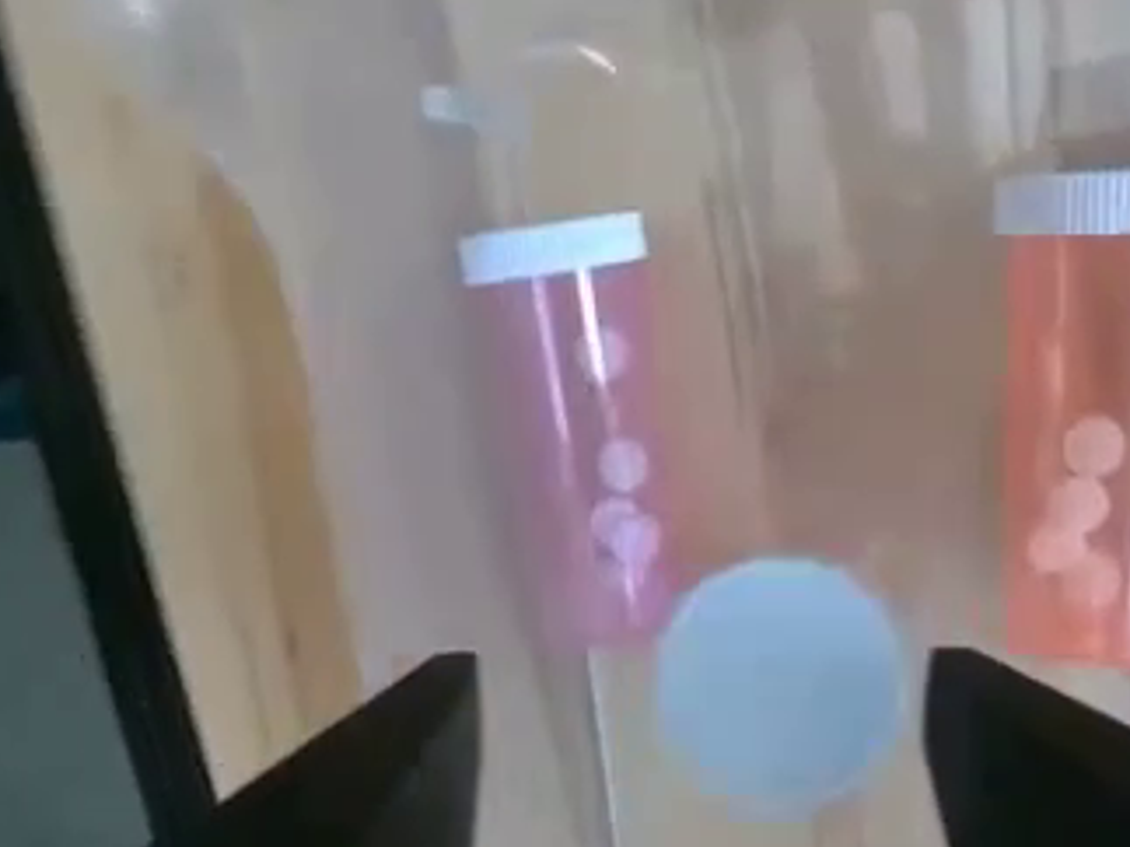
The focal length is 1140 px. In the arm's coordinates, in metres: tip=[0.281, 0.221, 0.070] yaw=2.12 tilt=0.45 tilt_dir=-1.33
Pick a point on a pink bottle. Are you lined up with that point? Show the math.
Pink bottle: at (589, 428)
Spot straight below the gripper: (881, 524)
Error right in the image ≈ -0.049 m
Error up in the image ≈ 0.012 m
Image right, in the arm's axes = (cos(yaw), sin(yaw)) = (cos(2.12), sin(2.12)) = (-0.522, 0.853)
Image up, in the arm's axes = (-sin(yaw), cos(yaw)) = (-0.853, -0.522)
Move = error right × image right + error up × image up = -0.049 × (-0.522, 0.853) + 0.012 × (-0.853, -0.522) = (0.015, -0.048) m
Goal = tip + move = (0.281, 0.221) + (0.015, -0.048) = (0.296, 0.173) m
Distance to move = √(0.015² + (-0.048)²) = 0.050 m
Lined up (within 0.02 m)? 0.050 ≥ 0.02, so no
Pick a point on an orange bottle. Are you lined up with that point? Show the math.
Orange bottle: at (1107, 428)
Spot straight below the gripper: (881, 524)
Error right in the image ≈ 0.030 m
Error up in the image ≈ 0.017 m
Image right, in the arm's axes = (cos(yaw), sin(yaw)) = (cos(2.12), sin(2.12)) = (-0.522, 0.853)
Image up, in the arm's axes = (-sin(yaw), cos(yaw)) = (-0.853, -0.522)
Move = error right × image right + error up × image up = 0.030 × (-0.522, 0.853) + 0.017 × (-0.853, -0.522) = (-0.030, 0.017) m
Goal = tip + move = (0.281, 0.221) + (-0.030, 0.017) = (0.251, 0.238) m
Distance to move = √((-0.030)² + 0.017²) = 0.034 m
Lined up (within 0.02 m)? 0.034 ≥ 0.02, so no
